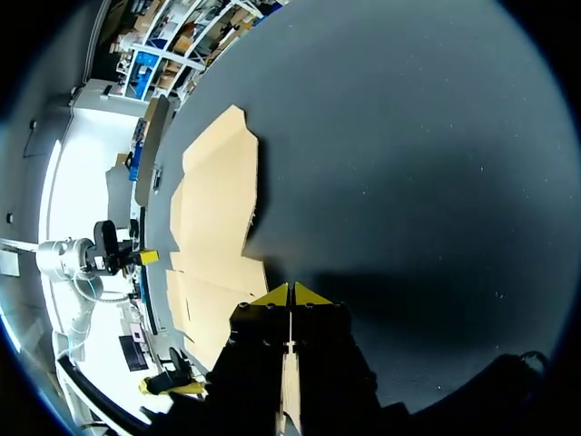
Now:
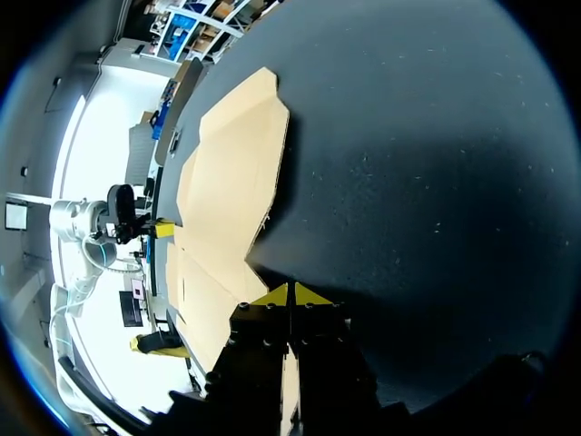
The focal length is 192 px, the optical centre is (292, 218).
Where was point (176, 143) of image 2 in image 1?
[158, 179]
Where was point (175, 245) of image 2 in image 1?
[174, 270]
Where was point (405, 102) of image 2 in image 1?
[334, 115]
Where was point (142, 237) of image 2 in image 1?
[132, 276]
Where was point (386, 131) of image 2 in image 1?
[323, 138]
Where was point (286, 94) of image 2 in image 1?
[253, 124]
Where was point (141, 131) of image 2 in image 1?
[117, 174]
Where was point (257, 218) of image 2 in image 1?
[245, 218]
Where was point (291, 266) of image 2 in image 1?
[277, 246]
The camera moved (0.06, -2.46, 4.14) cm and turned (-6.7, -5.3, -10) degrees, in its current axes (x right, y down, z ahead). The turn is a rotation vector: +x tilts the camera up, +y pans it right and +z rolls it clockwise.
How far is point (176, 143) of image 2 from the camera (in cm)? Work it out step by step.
Same point in image 1: (158, 179)
Lens distortion: too large to triangulate
Depth ≈ 48.0 cm
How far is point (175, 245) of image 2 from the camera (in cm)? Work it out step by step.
Same point in image 1: (174, 270)
Lens distortion: too large to triangulate
Depth ≈ 29.9 cm
